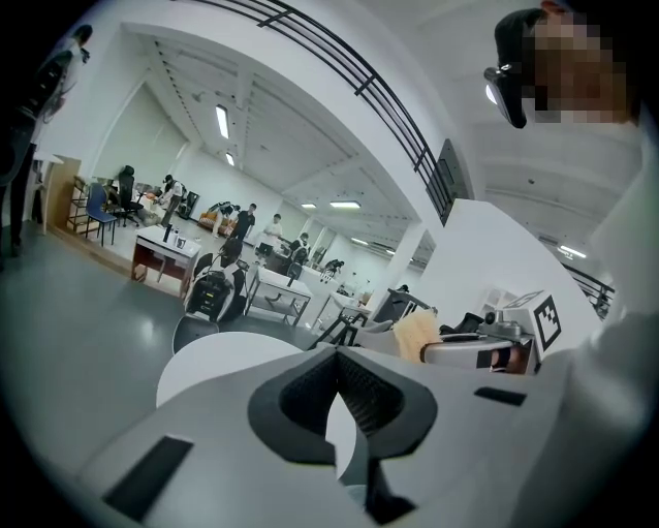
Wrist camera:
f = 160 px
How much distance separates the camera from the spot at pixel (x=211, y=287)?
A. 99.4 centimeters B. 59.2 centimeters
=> A. 99.4 centimeters
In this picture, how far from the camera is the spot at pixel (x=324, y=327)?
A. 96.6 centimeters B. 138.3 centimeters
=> B. 138.3 centimeters
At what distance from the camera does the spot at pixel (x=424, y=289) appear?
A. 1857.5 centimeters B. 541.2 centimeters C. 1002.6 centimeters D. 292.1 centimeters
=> D. 292.1 centimeters
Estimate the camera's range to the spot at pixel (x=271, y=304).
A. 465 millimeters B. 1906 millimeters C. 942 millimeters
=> B. 1906 millimeters
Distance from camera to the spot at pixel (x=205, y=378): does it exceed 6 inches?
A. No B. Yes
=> B. Yes
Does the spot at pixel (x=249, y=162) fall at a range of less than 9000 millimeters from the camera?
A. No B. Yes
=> B. Yes
